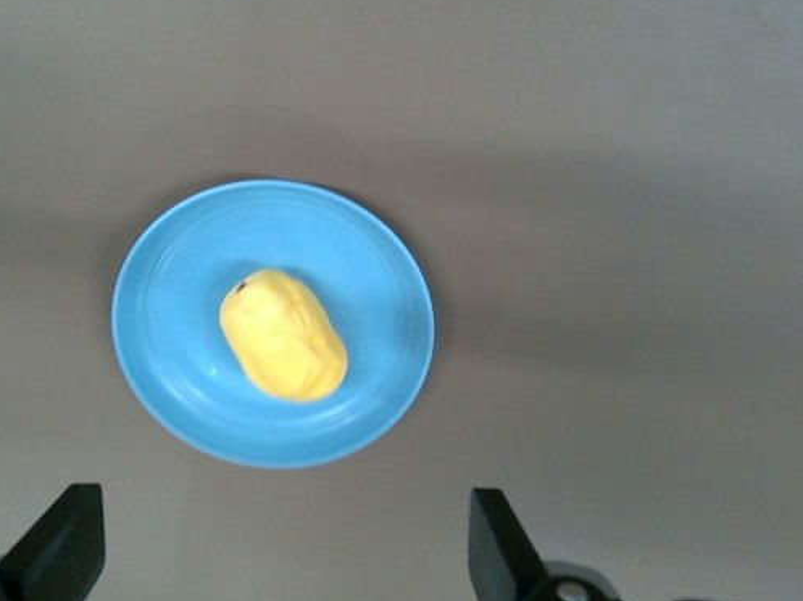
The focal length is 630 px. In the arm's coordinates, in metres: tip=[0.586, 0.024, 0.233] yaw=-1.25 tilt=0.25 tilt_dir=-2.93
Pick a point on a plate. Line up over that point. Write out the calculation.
Plate: pixel (241, 227)
Spot straight below the gripper: (320, 239)
Gap right in the image ~ -0.048 m
Gap up in the image ~ 0.007 m
Image right, in the arm's axes = (cos(yaw), sin(yaw)) = (cos(-1.25), sin(-1.25)) = (0.315, -0.949)
Image up, in the arm's axes = (-sin(yaw), cos(yaw)) = (0.949, 0.315)
Move = gap right * image right + gap up * image up = -0.048 * (0.315, -0.949) + 0.007 * (0.949, 0.315) = (-0.008, 0.048) m
Target = tip + move = (0.586, 0.024) + (-0.008, 0.048) = (0.578, 0.072) m
Distance to move = sqrt((-0.008)**2 + 0.048**2) = 0.049 m
Lined up to begin with (within 0.02 m)? 0.049 >= 0.02, so no
